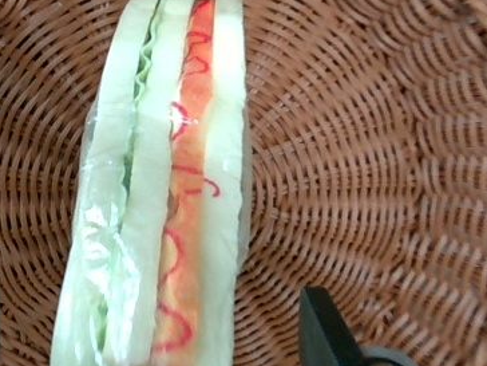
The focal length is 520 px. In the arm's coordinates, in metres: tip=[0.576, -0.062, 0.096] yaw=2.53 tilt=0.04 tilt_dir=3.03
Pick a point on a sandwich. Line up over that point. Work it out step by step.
Sandwich: at (161, 203)
Going straight down, the gripper lands at: (152, 295)
Error right in the picture ~ 0.003 m
Error up in the picture ~ 0.032 m
Picture right, in the arm's axes = (cos(yaw), sin(yaw)) = (cos(2.53), sin(2.53)) = (-0.819, 0.574)
Picture up, in the arm's axes = (-sin(yaw), cos(yaw)) = (-0.574, -0.819)
Move = error right * picture right + error up * picture up = 0.003 * (-0.819, 0.574) + 0.032 * (-0.574, -0.819) = (-0.021, -0.024) m
Goal = tip + move = (0.576, -0.062) + (-0.021, -0.024) = (0.555, -0.086) m
Length of the move = sqrt((-0.021)**2 + (-0.024)**2) = 0.032 m
Lined up to begin with (within 0.02 m)? 0.032 >= 0.02, so no
